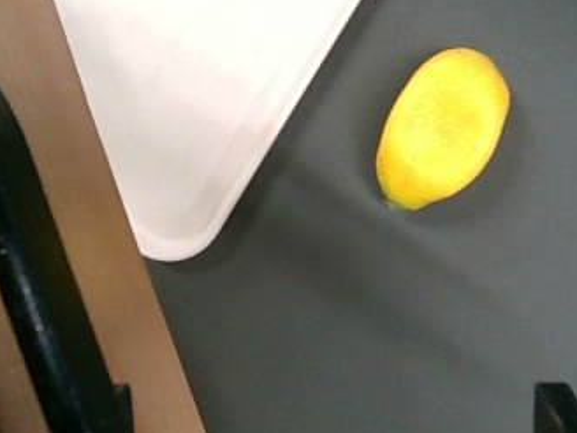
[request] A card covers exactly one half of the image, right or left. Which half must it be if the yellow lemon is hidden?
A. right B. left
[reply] A
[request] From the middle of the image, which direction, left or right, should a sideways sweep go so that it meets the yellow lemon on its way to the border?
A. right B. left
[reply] A
